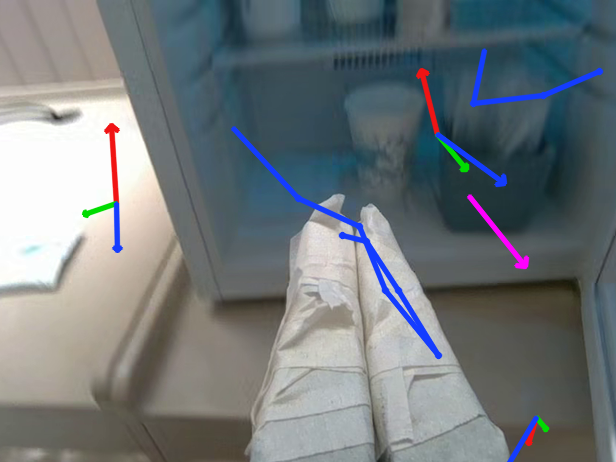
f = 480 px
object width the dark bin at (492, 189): 8.6 centimetres
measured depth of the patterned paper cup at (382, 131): 43.7 centimetres
